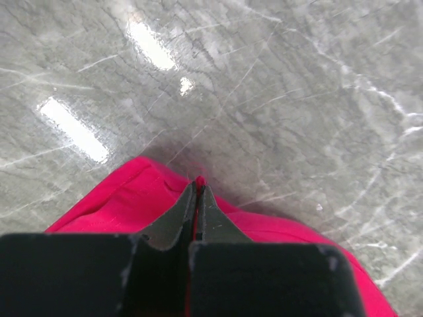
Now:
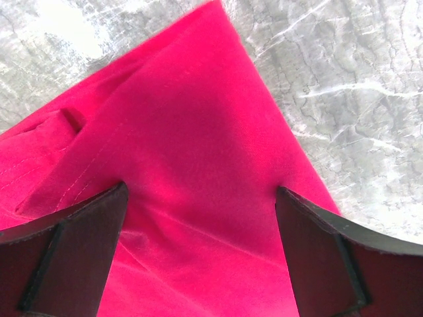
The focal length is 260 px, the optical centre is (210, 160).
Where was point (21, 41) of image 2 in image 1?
out of view
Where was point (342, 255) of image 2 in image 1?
on the gripper
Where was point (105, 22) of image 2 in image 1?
[33, 207]
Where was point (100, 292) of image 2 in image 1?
on the gripper
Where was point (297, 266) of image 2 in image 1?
on the gripper
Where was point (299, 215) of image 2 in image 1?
on the gripper
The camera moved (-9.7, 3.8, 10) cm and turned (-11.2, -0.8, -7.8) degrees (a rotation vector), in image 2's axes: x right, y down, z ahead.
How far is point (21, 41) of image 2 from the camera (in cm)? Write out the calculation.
Same point in image 1: out of view, so can't triangulate
Estimated depth ≈ 11.2 cm
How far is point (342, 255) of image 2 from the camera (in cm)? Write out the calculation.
Same point in image 1: it moves with the camera, so can't triangulate
Estimated depth ≈ 7.3 cm
